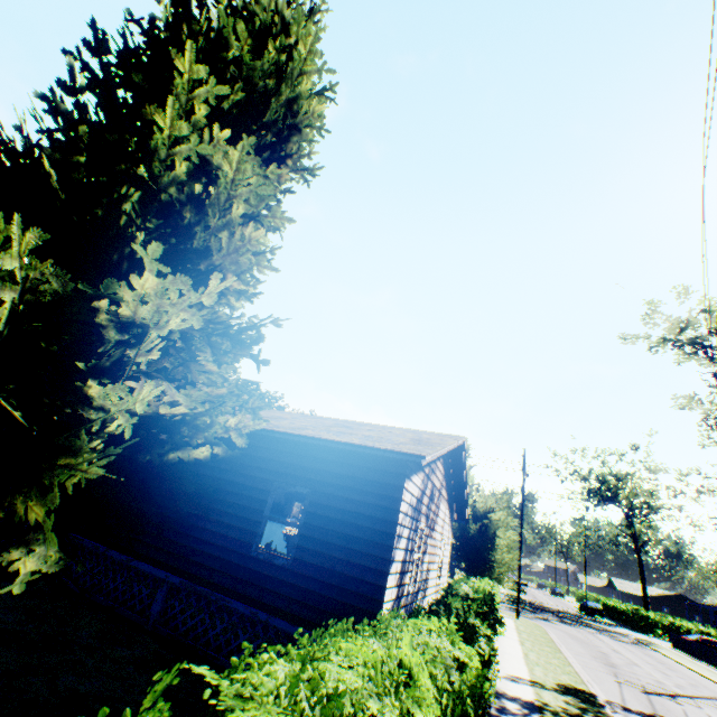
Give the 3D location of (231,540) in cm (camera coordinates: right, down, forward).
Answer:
(-293, 419, 825)

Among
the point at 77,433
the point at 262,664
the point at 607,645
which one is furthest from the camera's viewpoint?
the point at 607,645

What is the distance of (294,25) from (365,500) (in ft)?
52.0

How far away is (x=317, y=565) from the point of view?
7.41 metres

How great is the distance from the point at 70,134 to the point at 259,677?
955cm

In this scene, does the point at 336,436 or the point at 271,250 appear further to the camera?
the point at 271,250

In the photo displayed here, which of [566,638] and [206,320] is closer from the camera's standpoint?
[206,320]

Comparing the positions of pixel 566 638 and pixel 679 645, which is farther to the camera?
pixel 679 645

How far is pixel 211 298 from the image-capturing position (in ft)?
19.9

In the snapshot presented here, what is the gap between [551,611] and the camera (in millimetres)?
39125

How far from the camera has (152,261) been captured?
20.0ft

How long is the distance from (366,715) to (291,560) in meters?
5.78

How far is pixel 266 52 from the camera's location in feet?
33.3

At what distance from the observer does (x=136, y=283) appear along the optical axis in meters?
6.39

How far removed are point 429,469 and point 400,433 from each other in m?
1.42

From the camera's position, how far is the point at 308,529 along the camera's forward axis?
308 inches

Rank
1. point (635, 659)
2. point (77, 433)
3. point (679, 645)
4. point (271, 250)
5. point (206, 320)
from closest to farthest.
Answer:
point (77, 433), point (206, 320), point (271, 250), point (635, 659), point (679, 645)

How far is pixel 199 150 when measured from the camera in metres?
7.42

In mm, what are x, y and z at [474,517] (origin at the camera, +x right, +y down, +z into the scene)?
(6721, 9189, 20781)

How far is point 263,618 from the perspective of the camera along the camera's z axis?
7.14m

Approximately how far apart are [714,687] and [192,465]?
29.9m

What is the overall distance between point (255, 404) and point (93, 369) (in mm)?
4542

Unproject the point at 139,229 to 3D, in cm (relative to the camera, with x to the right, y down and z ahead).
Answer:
(-453, -268, 742)
